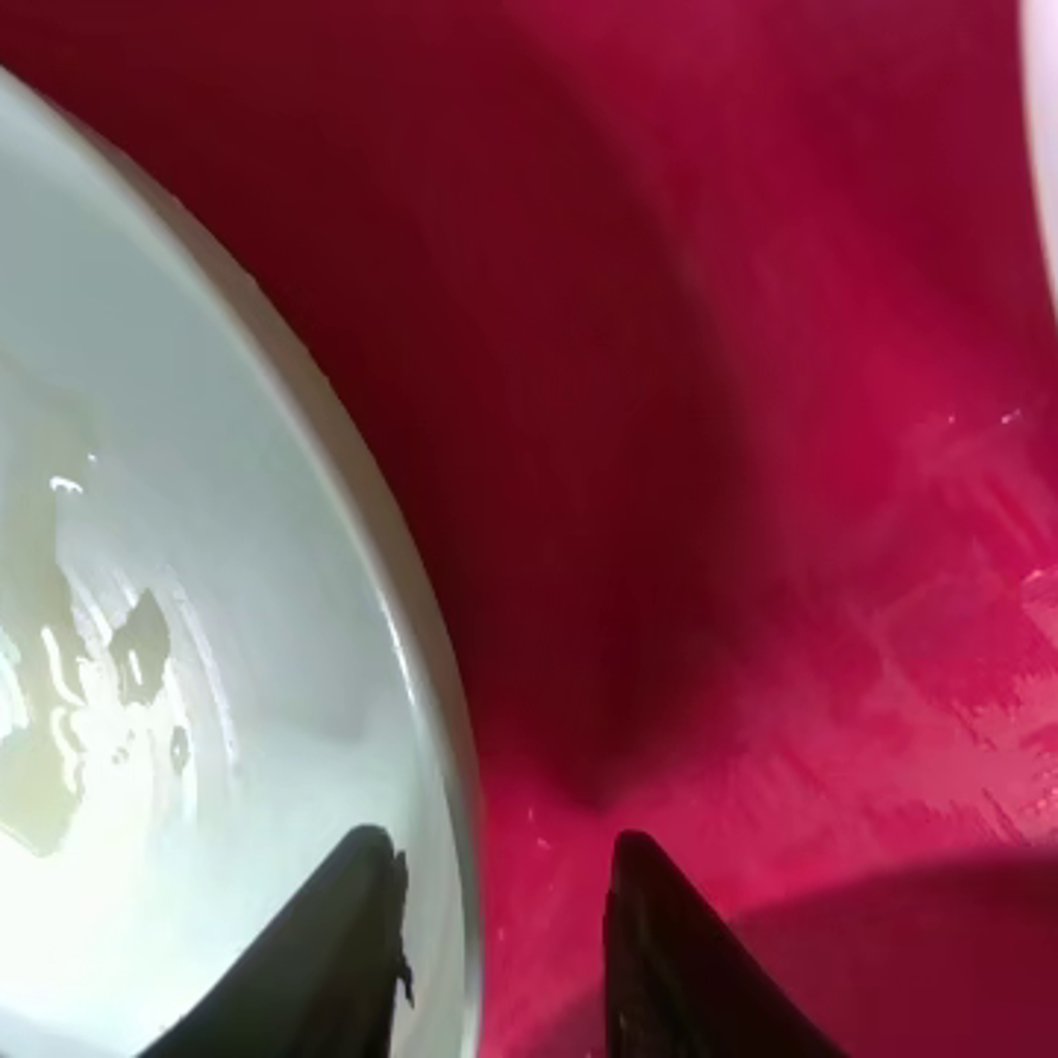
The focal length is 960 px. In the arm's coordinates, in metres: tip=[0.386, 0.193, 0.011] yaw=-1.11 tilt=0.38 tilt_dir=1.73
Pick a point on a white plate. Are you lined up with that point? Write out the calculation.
White plate: at (10, 677)
Spot straight below the gripper: (546, 784)
Error right in the image ~ -0.073 m
Error up in the image ~ 0.004 m
Image right, in the arm's axes = (cos(yaw), sin(yaw)) = (cos(-1.11), sin(-1.11)) = (0.445, -0.896)
Image up, in the arm's axes = (-sin(yaw), cos(yaw)) = (0.896, 0.445)
Move = error right * image right + error up * image up = -0.073 * (0.445, -0.896) + 0.004 * (0.896, 0.445) = (-0.029, 0.067) m
Target = tip + move = (0.386, 0.193) + (-0.029, 0.067) = (0.357, 0.260) m
Length of the move = sqrt((-0.029)**2 + 0.067**2) = 0.073 m
Lined up (within 0.02 m)? 0.073 >= 0.02, so no
